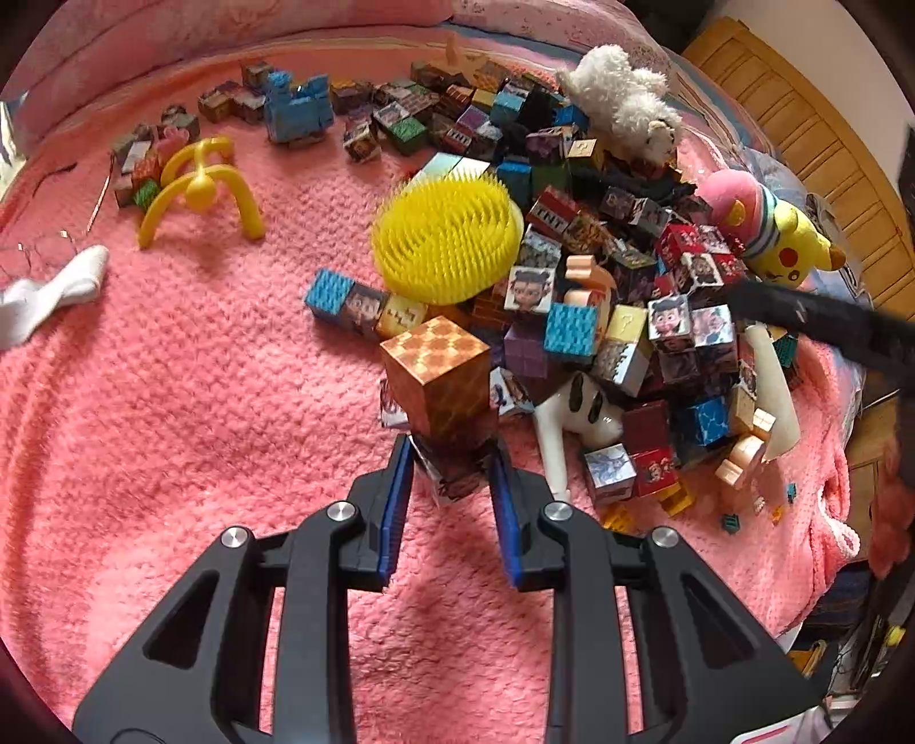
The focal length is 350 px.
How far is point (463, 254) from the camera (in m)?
0.153
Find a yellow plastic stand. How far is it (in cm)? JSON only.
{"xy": [201, 184], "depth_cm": 14.3}
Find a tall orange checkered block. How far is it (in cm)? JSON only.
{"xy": [441, 372], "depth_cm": 7.7}
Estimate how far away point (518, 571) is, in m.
0.061
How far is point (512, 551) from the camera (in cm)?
6.6
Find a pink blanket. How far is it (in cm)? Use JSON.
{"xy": [201, 401], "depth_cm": 13.4}
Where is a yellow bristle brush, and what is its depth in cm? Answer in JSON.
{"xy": [449, 240], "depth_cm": 15.5}
